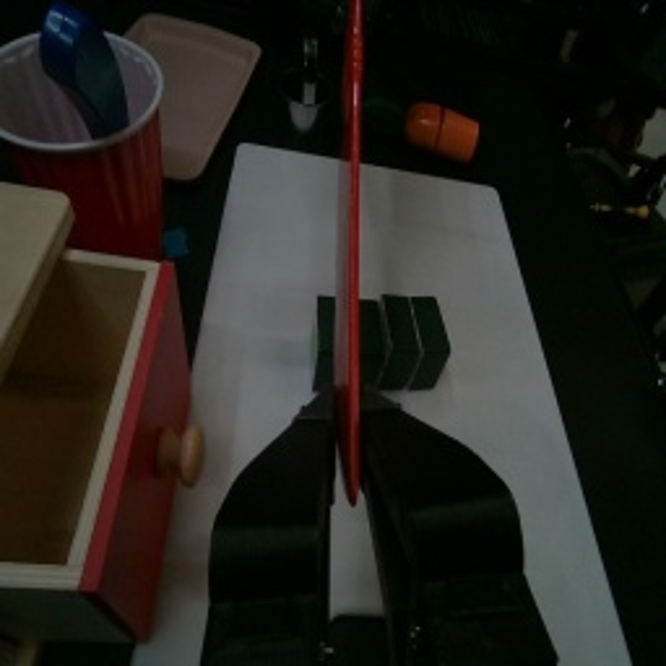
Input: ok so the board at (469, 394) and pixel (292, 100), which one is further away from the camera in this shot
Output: Between the board at (469, 394) and pixel (292, 100), the greater distance from the camera belongs to pixel (292, 100).
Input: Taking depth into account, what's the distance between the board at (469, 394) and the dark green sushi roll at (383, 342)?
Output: The direct distance between the board at (469, 394) and the dark green sushi roll at (383, 342) works out to 0.079 m.
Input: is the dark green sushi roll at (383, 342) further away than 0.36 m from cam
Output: Nope
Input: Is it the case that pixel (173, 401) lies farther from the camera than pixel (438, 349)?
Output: Nope
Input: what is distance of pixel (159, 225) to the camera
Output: The photo places pixel (159, 225) at a depth of 0.304 m.
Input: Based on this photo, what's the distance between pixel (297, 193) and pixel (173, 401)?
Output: distance from pixel (297, 193) to pixel (173, 401) is roughly 0.219 m
